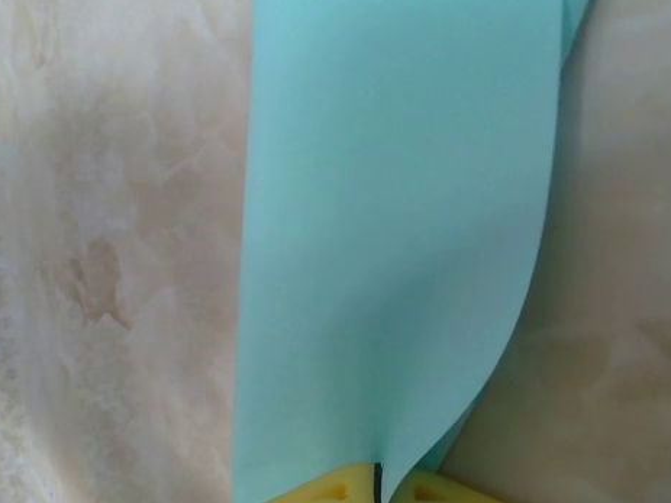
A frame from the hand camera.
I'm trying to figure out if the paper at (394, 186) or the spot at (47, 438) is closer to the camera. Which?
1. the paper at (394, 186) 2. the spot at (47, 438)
1
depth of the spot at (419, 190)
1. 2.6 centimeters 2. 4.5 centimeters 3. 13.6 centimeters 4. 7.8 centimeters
4
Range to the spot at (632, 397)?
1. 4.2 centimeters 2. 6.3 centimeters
2
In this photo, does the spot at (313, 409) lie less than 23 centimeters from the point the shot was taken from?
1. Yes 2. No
1
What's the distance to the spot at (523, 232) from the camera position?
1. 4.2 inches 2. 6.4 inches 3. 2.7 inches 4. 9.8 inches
3
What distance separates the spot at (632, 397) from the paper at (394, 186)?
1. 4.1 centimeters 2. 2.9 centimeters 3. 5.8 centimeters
1
